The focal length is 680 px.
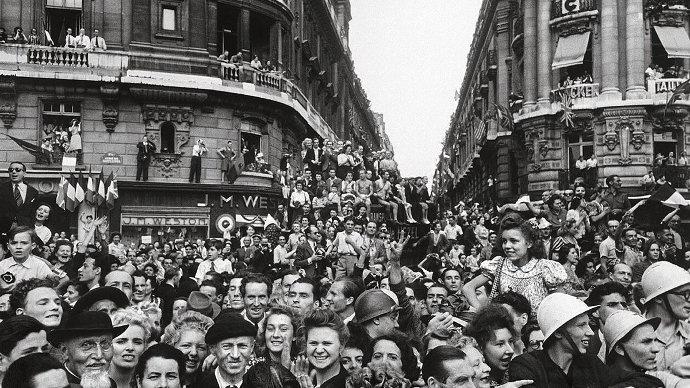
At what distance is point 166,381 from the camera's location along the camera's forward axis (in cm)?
501

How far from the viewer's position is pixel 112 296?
21.2ft

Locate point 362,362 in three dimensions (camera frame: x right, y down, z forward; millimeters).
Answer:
(141, 1353, 5477)

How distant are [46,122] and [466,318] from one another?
68.6 feet

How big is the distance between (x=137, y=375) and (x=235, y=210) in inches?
758

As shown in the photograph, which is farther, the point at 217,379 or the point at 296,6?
the point at 296,6

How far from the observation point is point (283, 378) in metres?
4.80

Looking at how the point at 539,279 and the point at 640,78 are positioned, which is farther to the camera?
the point at 640,78

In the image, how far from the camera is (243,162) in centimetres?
2480

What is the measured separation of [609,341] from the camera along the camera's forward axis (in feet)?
15.9

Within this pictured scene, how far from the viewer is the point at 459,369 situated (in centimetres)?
454

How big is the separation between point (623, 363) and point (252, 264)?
9.74m

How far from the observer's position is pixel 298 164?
31312 millimetres

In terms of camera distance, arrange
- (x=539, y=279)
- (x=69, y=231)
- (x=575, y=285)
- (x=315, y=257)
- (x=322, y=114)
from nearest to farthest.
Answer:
(x=539, y=279)
(x=575, y=285)
(x=315, y=257)
(x=69, y=231)
(x=322, y=114)

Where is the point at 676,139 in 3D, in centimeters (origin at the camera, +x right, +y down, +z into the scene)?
(1333, -220, 2744)

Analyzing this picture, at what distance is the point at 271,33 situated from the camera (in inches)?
1083

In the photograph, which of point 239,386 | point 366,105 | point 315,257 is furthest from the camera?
point 366,105

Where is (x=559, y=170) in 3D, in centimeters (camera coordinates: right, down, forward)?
(913, -100, 2900)

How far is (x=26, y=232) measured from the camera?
7793 millimetres

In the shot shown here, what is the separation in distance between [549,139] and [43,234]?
23.2 metres

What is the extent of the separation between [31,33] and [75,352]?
20.6m

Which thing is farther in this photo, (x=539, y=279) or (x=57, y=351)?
(x=539, y=279)

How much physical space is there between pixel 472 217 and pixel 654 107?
11016mm
